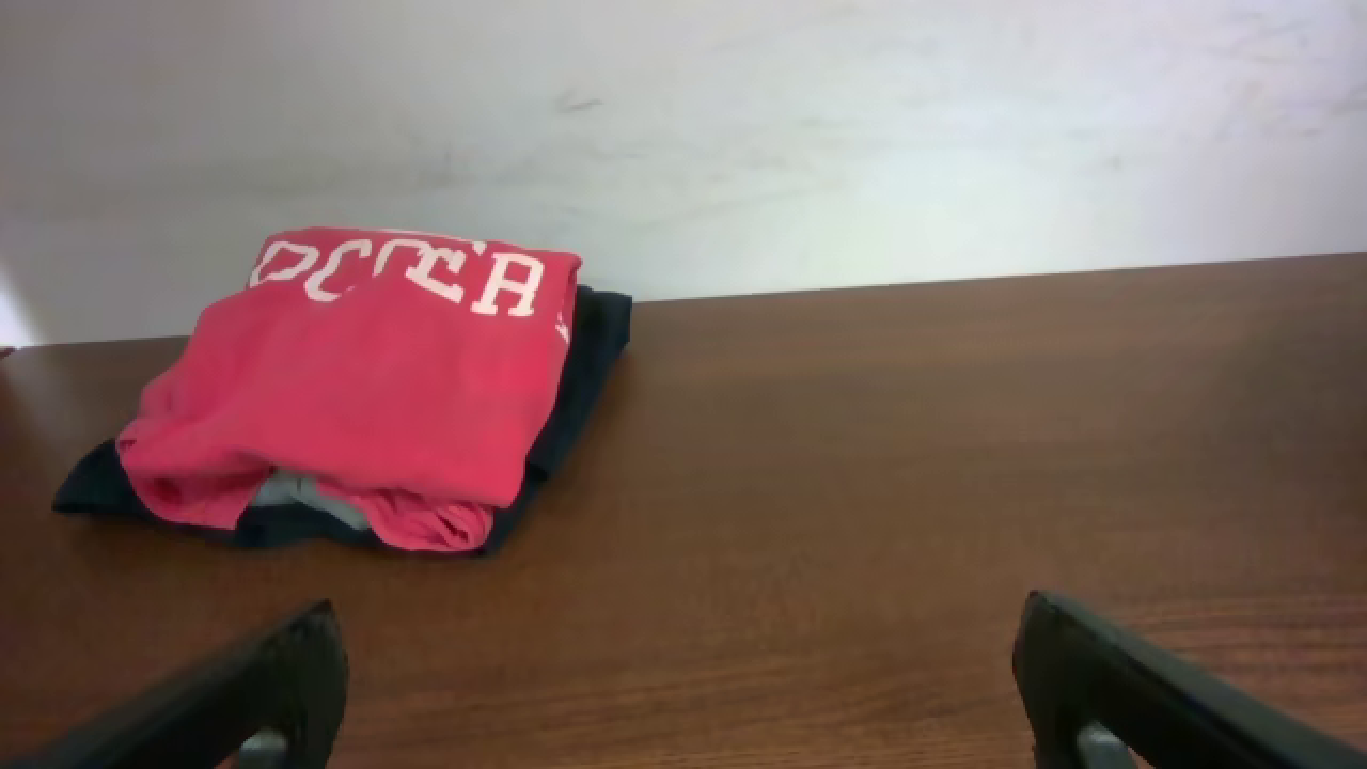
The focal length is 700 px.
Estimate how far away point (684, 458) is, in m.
0.42
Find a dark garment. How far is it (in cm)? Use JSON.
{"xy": [97, 492], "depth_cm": 38.9}
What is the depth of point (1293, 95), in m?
0.57
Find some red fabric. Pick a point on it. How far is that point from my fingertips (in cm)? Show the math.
Where the fingertips would meet: at (677, 631), depth: about 9.5 cm
Red fabric: at (364, 374), depth: about 34.4 cm
Forward = object depth - fingertip depth = 34.4 - 9.5 = 24.9 cm
Right of the fingertips: about -15.8 cm
Down from the fingertips: about -3.9 cm
Distance = sqrt(forward^2 + right^2 + down^2) = sqrt(24.9^2 + (-15.8)^2 + (-3.9)^2) = 29.7 cm
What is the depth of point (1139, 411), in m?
0.44
